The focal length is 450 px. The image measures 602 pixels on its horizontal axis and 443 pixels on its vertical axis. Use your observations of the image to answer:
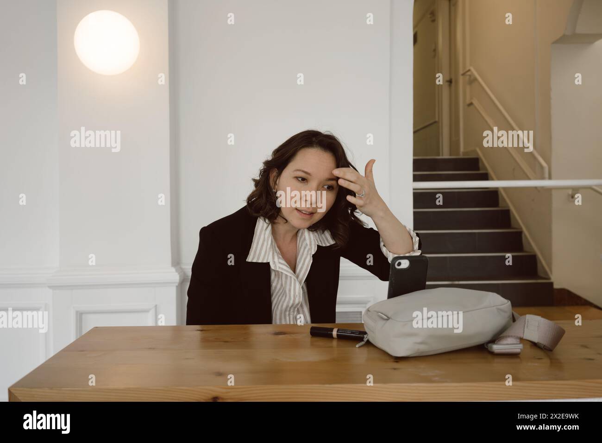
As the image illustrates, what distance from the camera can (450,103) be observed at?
656cm

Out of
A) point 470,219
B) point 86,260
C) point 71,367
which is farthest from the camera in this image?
point 470,219

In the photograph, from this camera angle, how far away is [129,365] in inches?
33.7

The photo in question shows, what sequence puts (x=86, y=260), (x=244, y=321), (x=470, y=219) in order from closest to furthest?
(x=244, y=321) < (x=86, y=260) < (x=470, y=219)

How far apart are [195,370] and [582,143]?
4374mm

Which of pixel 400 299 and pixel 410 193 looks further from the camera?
pixel 410 193

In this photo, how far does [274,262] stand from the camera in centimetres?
160

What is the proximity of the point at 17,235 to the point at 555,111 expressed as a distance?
170 inches

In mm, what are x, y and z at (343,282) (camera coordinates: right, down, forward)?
(225, 322, 2371)

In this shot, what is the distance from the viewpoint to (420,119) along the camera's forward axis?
7527mm

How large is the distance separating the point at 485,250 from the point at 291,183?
3.56 meters

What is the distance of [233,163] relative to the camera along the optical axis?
2.33 meters

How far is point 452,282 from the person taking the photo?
396 centimetres

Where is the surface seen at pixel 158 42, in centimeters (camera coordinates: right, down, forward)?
(-69, -87, 219)

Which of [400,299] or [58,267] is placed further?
[58,267]

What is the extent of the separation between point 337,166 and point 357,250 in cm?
37

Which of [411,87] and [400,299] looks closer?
[400,299]

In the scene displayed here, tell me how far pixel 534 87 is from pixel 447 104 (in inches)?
87.9

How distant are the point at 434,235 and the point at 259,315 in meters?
3.24

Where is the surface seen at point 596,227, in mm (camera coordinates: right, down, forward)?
(2638, 56, 4031)

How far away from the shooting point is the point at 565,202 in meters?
4.12

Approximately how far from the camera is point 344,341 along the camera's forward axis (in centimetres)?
101

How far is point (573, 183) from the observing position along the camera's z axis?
270 cm
